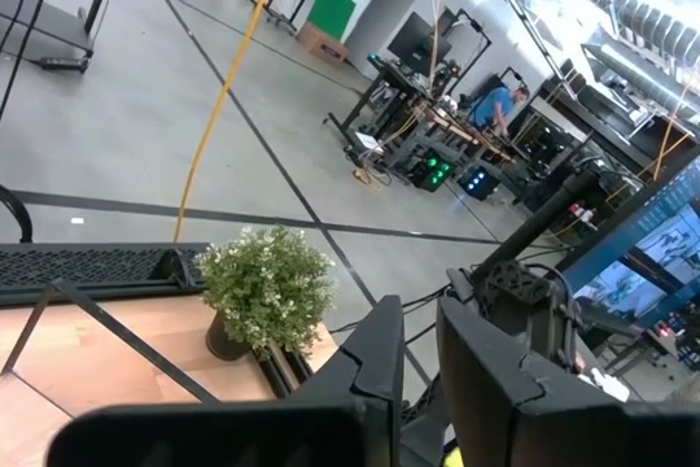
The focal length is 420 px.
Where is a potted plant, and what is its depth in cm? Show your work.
Pixel: (270, 289)
Endpoints: (204, 298), (334, 284)
Apparent size = √((334 − 204)² + (298 − 284)²) = 131 px
Actual size ≈ 17.2 cm
Distance from the camera = focal length × actual size ÷ apparent size = 420 × 17.2 ÷ 131 = 55.1 cm
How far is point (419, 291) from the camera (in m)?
3.140
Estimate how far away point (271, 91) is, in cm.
429.5
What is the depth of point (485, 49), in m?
5.127
